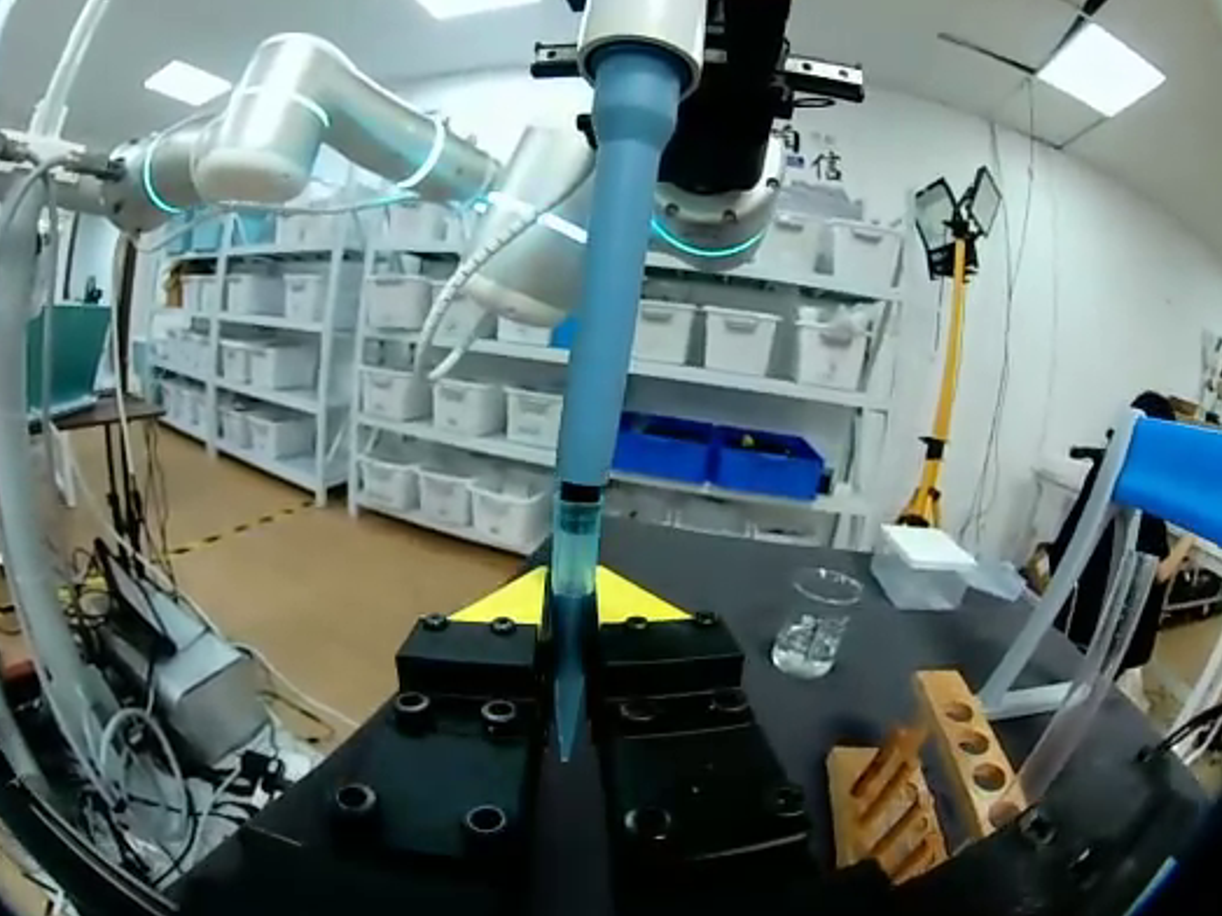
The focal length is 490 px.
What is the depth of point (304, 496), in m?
2.395
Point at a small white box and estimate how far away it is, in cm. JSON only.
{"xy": [737, 335], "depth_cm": 175.3}
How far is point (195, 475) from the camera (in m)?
2.284
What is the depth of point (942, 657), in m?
0.333
